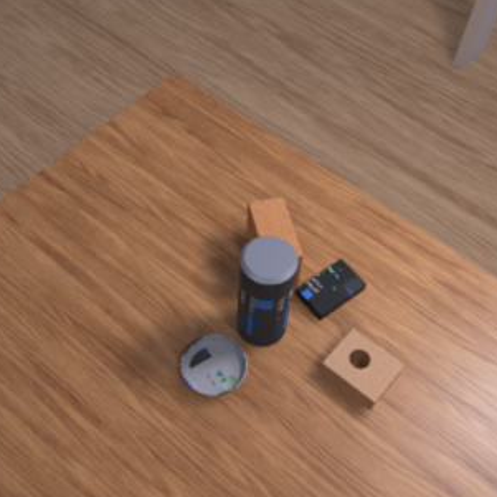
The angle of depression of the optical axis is 55°.
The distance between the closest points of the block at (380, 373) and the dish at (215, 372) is 7.5cm.
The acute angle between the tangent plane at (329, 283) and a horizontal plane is 0°.
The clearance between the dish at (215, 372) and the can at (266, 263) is 1.1cm.
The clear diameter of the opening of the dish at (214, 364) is 6.5cm.
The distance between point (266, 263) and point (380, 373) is 17.3cm.
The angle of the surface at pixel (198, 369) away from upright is 89°.
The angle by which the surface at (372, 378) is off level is 0°.
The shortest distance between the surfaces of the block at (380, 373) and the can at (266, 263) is 5.3cm.
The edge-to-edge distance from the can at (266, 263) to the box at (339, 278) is 2.8cm.
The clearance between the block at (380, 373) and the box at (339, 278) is 3.4cm.
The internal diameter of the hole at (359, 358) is 2.2cm.
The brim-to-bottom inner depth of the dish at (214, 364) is 1.2cm.
